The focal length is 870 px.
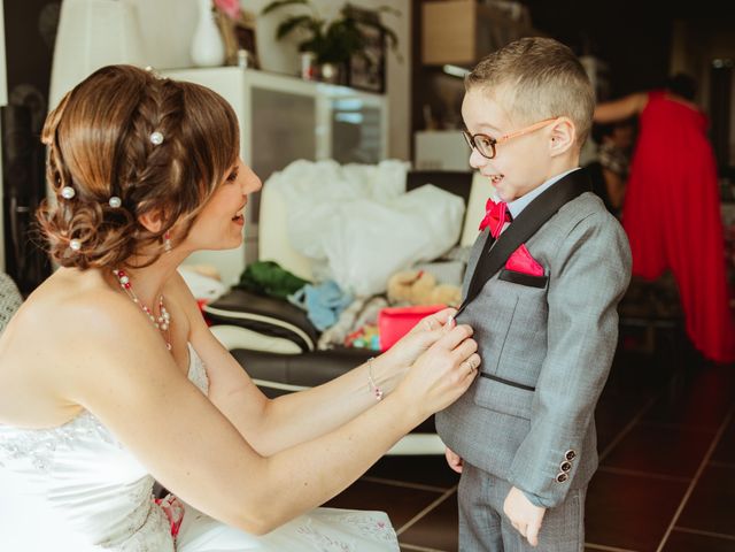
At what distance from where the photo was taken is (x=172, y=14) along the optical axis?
398 centimetres

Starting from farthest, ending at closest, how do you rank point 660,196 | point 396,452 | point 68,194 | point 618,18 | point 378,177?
point 618,18 → point 660,196 → point 378,177 → point 396,452 → point 68,194

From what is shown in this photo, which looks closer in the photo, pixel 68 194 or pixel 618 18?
pixel 68 194

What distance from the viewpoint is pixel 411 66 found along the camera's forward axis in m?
6.25

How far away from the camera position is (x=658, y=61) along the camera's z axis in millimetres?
9914

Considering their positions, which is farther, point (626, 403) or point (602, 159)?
point (602, 159)

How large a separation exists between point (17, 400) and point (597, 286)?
82 cm

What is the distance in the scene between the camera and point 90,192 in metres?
1.14

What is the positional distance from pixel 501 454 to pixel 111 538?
0.60 meters

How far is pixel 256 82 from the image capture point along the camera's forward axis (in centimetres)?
377

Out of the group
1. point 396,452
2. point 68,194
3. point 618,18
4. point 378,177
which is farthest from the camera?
point 618,18

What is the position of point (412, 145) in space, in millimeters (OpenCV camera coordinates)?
(330, -949, 6312)

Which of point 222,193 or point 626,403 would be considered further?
point 626,403

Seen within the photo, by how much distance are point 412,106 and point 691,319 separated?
8.52 feet

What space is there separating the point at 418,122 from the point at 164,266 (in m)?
5.22

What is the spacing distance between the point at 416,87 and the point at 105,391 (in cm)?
546

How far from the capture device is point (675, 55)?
416 inches

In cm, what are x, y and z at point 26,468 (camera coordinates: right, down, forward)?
(-48, 27, 122)

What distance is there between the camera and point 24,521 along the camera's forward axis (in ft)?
4.09

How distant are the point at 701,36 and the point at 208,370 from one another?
10.9m

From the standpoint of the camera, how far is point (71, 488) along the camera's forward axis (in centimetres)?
123

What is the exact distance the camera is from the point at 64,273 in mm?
1213

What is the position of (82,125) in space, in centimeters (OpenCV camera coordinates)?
(-37, -19, 111)
